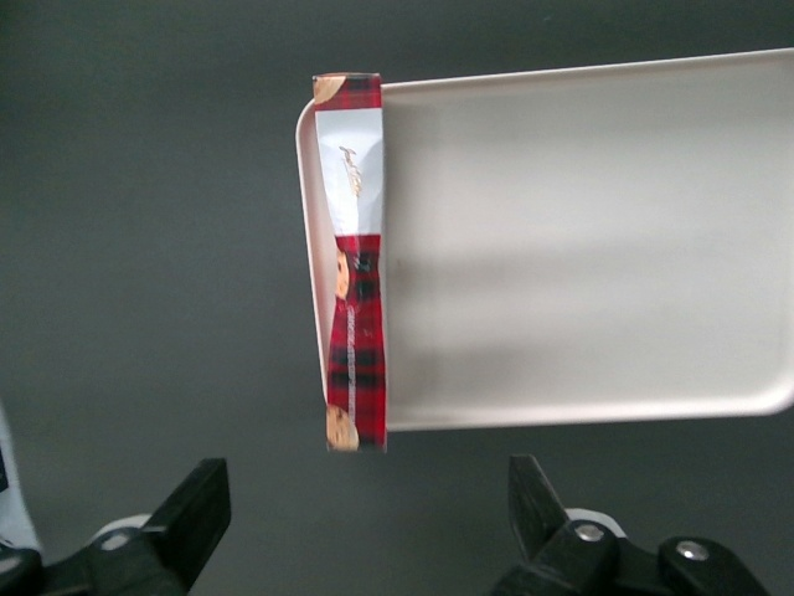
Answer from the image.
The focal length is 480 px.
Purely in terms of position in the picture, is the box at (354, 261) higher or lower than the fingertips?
higher

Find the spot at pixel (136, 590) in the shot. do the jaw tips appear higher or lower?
higher

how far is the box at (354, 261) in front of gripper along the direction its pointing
12.6cm

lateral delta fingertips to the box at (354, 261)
left: 1.4cm

